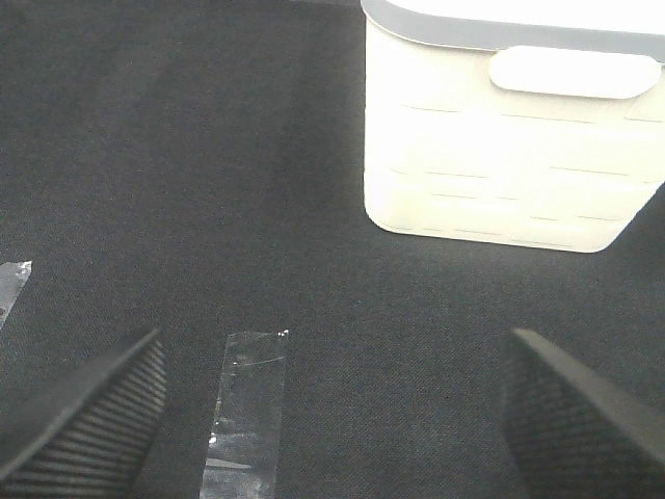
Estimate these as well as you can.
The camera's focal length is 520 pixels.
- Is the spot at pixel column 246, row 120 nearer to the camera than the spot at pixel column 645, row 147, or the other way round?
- the spot at pixel column 645, row 147
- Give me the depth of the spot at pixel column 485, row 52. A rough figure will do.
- 28 centimetres
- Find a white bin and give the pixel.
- column 498, row 134
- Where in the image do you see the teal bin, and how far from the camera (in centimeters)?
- not in this picture
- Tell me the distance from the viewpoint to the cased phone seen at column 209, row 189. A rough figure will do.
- no cased phone in this image
